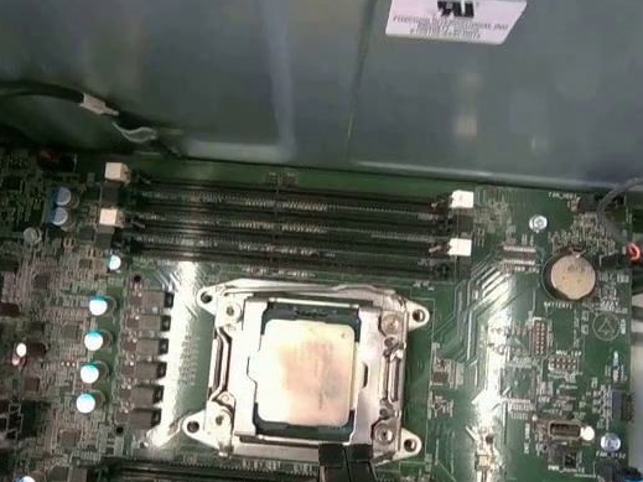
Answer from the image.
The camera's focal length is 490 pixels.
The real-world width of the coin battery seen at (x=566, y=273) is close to 2 cm.
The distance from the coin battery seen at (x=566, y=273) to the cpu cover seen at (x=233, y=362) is 15 cm.
